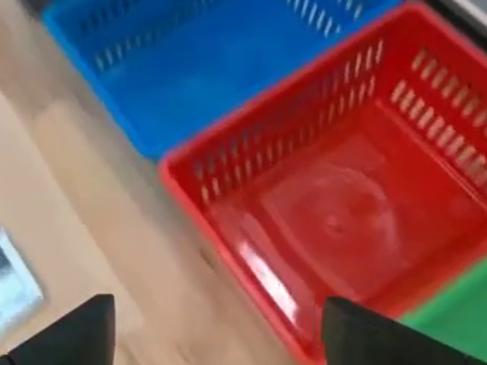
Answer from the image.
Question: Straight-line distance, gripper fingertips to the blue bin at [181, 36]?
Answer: 24.3 cm.

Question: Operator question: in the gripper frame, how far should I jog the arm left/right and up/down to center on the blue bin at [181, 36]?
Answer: 0.7 cm to the left, 6.5 cm up.

